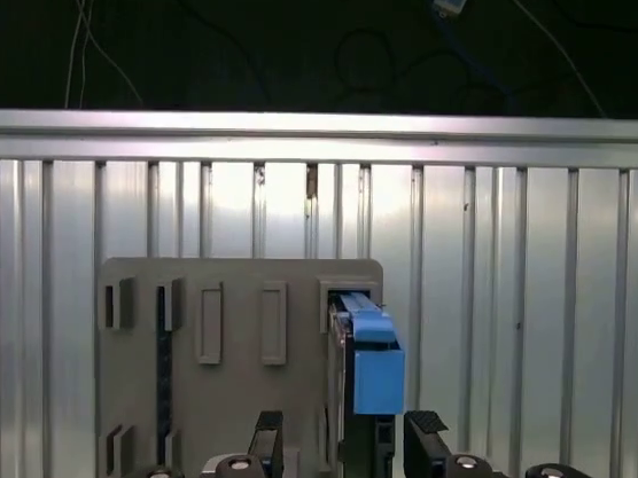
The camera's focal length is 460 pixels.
Operator: What's the depth of the disk at 366,353 in this frame, in millimeters? No need to be exact. Just the number.
Robot: 184
Operator: Are the camera and the surface at 453,259 separated by more than 600 millimetres? (yes/no)
Robot: no
Operator: what's the real distance the disk at 366,353 to the surface at 545,53
(Unit: millimeters) No need to be exact. Just the number.
Robot: 1268
Operator: Distance of the surface at 522,266 relative to the surface at 446,361, in millimeters? No need to be exact. Just the number.
Robot: 94
Operator: Not the pixel distance, the real one: how far is the surface at 485,9 from the surface at 181,18, in millimeters? No need to be exact. Just the number.
Robot: 778
Operator: Estimate depth: the surface at 545,53. (Unit: millimeters) No need to be exact. Just the number.
Robot: 1188
Operator: What's the range from the camera to the surface at 181,18, in millimeters? No need to be exact. Just the number.
Robot: 1170
Operator: Give the 3D distance separating the surface at 453,259 and the surface at 384,49. (Unit: millimeters) No need to be exact. Just the number.
Robot: 969
